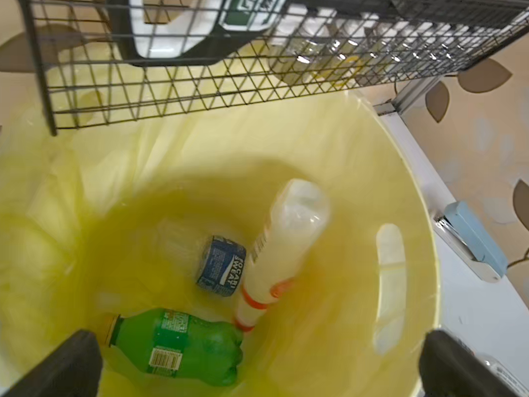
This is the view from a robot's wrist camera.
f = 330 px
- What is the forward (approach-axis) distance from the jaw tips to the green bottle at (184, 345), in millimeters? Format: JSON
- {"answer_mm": 152}
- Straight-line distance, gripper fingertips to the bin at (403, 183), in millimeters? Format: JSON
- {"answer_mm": 190}
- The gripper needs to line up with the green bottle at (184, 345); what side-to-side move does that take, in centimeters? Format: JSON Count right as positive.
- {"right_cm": -7.6}
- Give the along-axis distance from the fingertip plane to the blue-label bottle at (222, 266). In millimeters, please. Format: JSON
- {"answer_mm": 220}
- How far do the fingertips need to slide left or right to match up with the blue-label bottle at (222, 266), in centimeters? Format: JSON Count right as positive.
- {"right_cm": -4.4}
